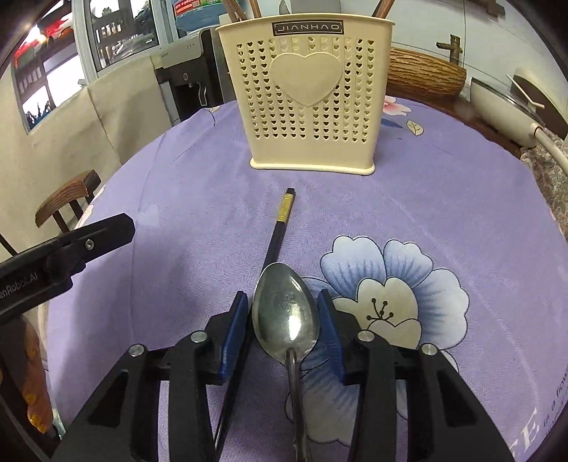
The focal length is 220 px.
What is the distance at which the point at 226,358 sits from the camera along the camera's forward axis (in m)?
0.07

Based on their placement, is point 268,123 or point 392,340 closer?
point 392,340

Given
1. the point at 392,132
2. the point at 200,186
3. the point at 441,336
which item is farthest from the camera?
the point at 392,132

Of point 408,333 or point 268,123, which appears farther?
point 268,123

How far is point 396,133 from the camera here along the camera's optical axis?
26.3cm

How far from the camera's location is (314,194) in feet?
0.63

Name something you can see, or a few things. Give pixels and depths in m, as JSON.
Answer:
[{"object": "purple cloth", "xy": [443, 199], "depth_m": 0.172}, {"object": "black chopstick", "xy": [280, 227], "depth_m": 0.166}, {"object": "cream holder", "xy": [308, 103], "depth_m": 0.158}, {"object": "metal spoon", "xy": [285, 312], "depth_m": 0.114}]

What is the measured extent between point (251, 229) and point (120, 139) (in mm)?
923

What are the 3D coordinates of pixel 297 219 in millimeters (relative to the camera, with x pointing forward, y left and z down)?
(174, -11, -16)

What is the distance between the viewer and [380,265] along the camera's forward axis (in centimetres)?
13.9

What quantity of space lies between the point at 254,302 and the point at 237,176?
0.15m

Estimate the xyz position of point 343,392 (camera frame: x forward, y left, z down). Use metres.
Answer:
(0.092, -0.032, 0.081)

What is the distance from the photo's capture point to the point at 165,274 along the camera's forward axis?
0.497 feet

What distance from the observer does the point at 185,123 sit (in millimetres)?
363

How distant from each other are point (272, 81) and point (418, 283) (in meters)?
0.19

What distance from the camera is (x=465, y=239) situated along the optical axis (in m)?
0.14

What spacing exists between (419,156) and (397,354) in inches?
9.78

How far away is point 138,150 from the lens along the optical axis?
753mm
